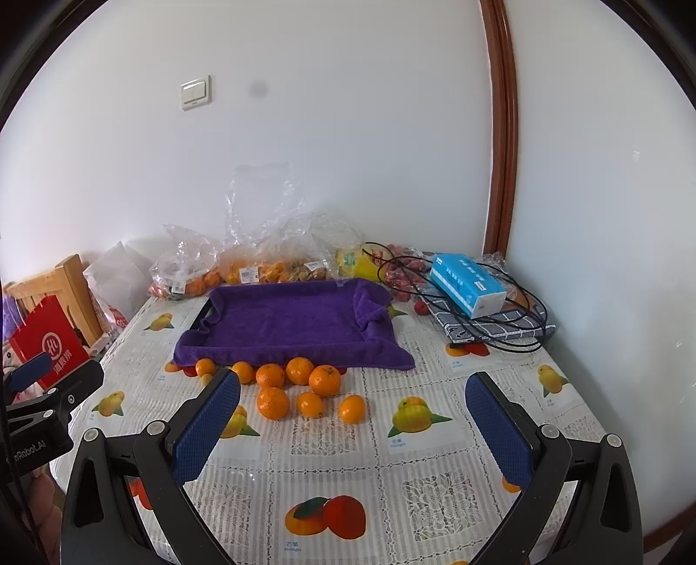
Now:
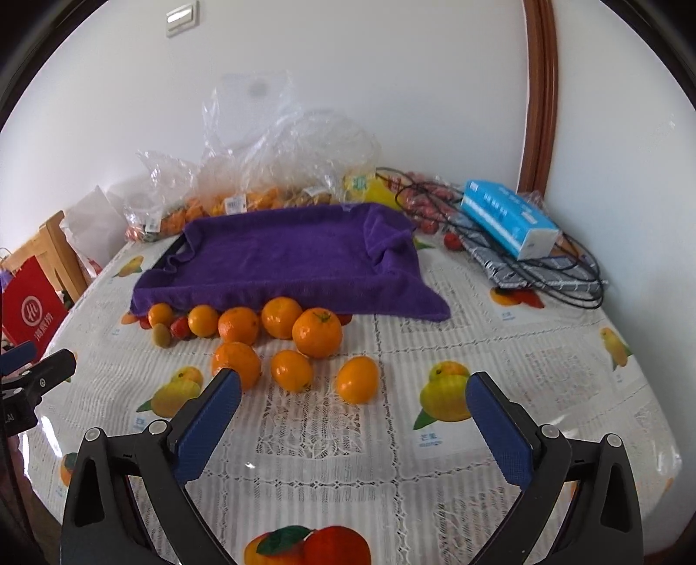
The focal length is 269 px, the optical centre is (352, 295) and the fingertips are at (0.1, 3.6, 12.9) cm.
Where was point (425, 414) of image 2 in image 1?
[395, 428]
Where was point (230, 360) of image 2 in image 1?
[272, 399]
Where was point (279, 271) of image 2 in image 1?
[291, 336]
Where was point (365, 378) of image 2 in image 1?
[357, 407]
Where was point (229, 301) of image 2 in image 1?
[261, 359]
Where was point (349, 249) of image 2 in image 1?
[342, 318]
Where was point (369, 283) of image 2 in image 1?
[358, 347]
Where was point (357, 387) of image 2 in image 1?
[352, 413]
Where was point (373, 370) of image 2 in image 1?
[362, 402]
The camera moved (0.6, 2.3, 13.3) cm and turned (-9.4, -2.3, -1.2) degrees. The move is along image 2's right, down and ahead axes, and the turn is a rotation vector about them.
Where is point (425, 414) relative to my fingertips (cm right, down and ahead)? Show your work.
Same point in image 1: (395, 428)
Lens distortion: too large to triangulate
Depth ≈ 18.7 cm
Right of the camera ≈ 5.6 cm
Down from the camera ≈ 9.1 cm
From the fingertips = (right, down, depth) - fingertips = (5.6, 9.1, 18.7) - (0.1, 3.6, 12.9) = (5.5, 5.5, 5.8) cm
Between the fingers? no
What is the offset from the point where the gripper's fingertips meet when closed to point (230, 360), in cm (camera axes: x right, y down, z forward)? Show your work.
Same point in image 1: (272, 399)
Lens distortion: small
With the camera's turn undone = (272, 399) rotated by (9.4, 2.3, 1.2) degrees = (285, 349)
Shift in x = 285 - 230 = 55 px
Pixels from centre = 285 - 352 = -67 px
Depth = (focal length * move right - pixels from centre * move ahead) / shift = (269 * 0.6 - (-67) * 13.3) / 55 = (161.4 - (-891.1)) / 55 = 1052.5 / 55 = 19.1 cm
Right of the camera ≈ -9.6 cm
Down from the camera ≈ 5.1 cm
From the fingertips = (right, down, depth) - fingertips = (-9.6, 5.1, 19.1) - (0.1, 3.6, 12.9) = (-9.7, 1.5, 6.2) cm
Between the fingers? no
